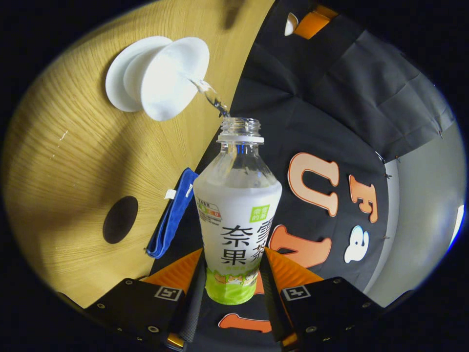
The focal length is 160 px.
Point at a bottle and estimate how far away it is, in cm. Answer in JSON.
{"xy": [237, 188], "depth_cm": 7.7}
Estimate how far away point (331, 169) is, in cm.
63.3
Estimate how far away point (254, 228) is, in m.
0.08
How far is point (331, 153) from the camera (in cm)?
62.3
